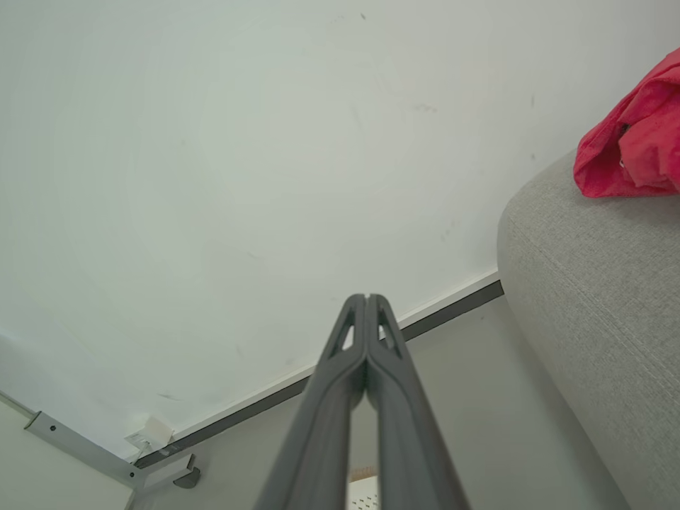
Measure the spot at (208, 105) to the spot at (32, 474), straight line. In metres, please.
roughly 0.850 m
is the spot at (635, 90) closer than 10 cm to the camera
nope
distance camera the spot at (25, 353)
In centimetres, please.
roughly 88.1 cm
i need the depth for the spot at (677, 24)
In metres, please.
roughly 0.495 m
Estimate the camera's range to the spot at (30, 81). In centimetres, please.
roughly 59.2 cm
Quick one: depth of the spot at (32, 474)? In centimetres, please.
roughly 73.4 cm
